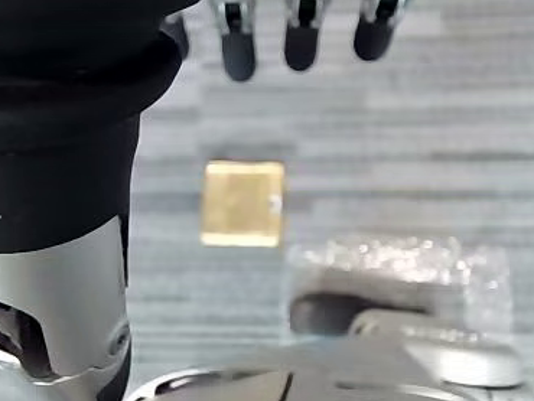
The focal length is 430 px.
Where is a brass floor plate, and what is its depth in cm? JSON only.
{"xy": [243, 204], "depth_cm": 61.6}
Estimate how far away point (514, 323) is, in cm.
54.9
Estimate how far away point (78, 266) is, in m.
0.08
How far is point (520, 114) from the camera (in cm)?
61.5
